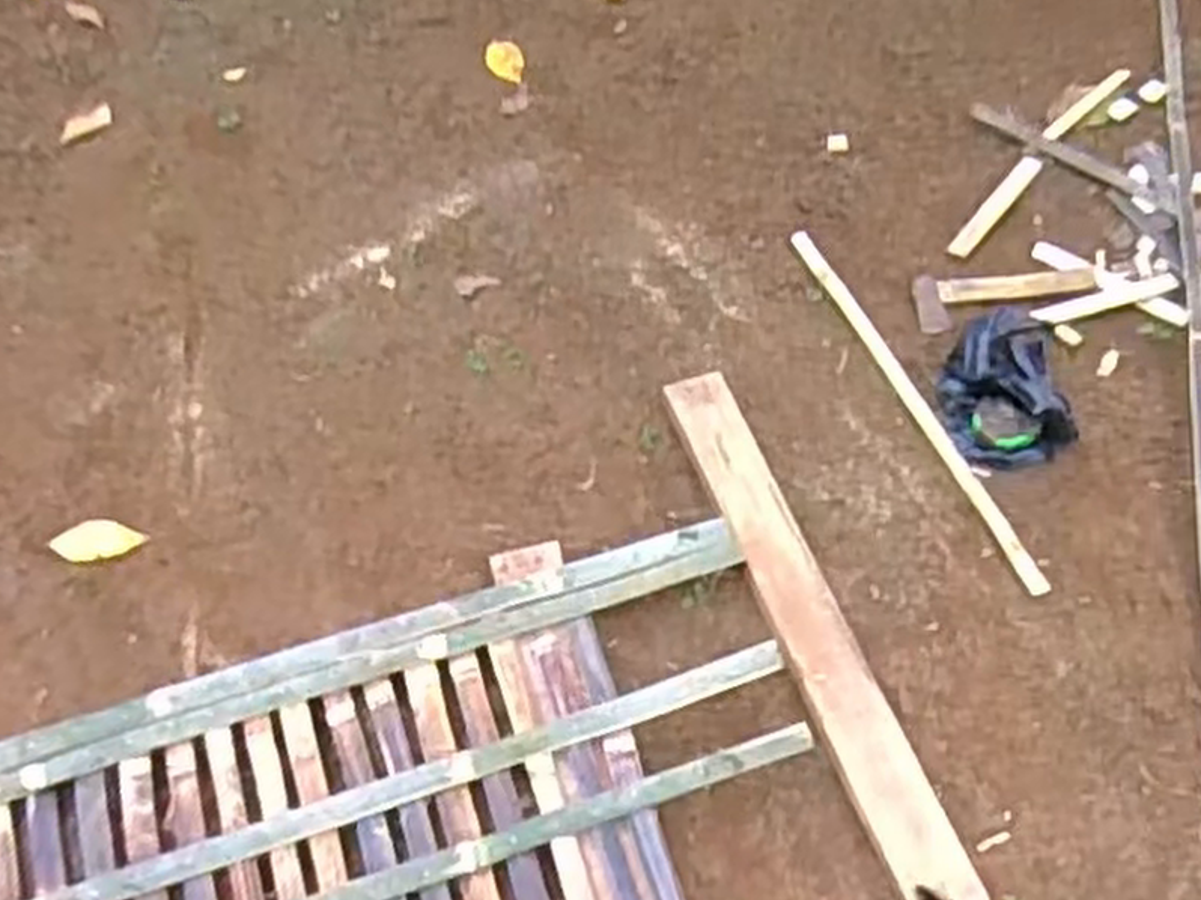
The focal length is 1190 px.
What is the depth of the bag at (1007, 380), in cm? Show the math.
Endpoints: (979, 316), (1023, 467)
Real size ≈ 20.9 cm
Size in pixels = sqrt((1023 - 979)^2 + (467 - 316)^2) = 157 px
Depth = focal length * real size / size in pixels = 1190 * 20.9 / 157 = 158.4 cm
